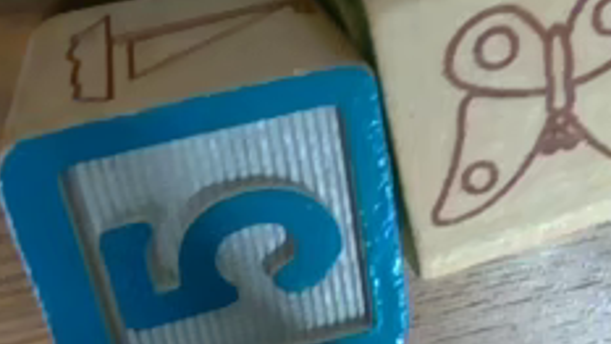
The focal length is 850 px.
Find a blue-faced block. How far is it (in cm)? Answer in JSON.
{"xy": [192, 169], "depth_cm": 6.6}
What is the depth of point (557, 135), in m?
0.072
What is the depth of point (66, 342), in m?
0.069
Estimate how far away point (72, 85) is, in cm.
7.0
